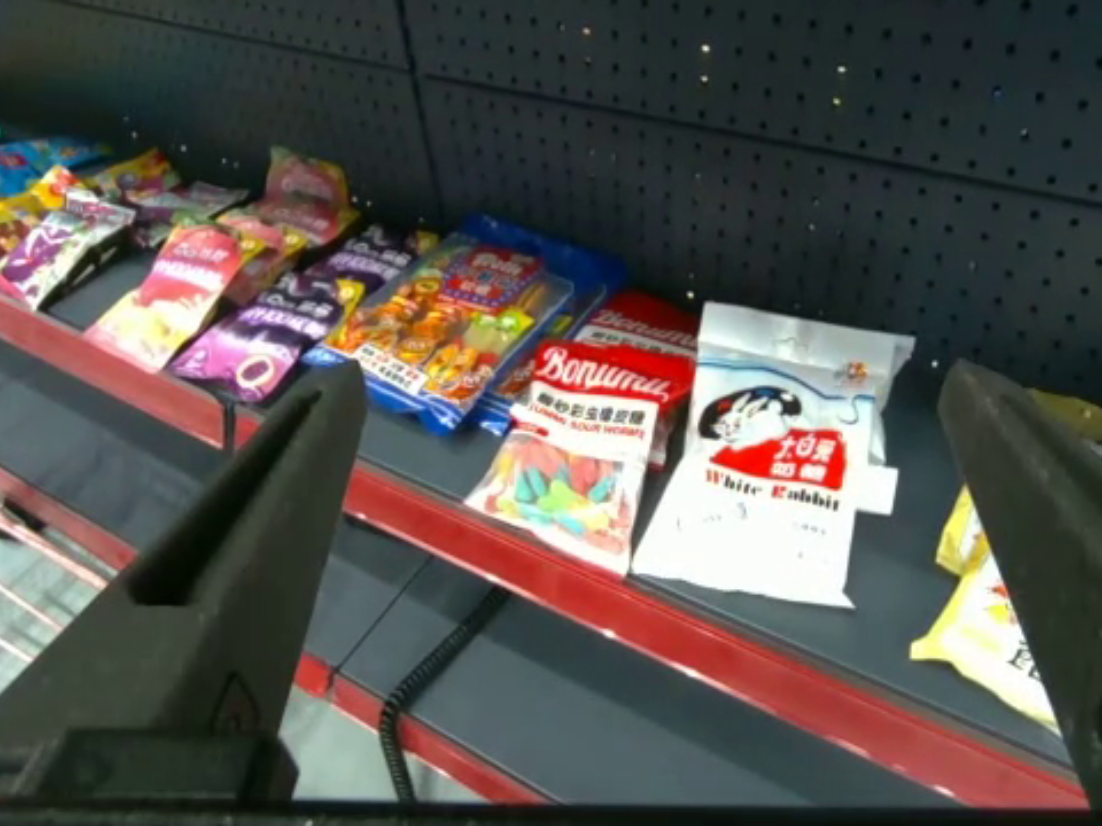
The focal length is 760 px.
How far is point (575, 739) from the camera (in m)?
0.821
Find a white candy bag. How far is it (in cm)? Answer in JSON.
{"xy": [781, 471], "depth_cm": 50.1}
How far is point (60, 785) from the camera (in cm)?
6.0
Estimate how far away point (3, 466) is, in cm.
111.7
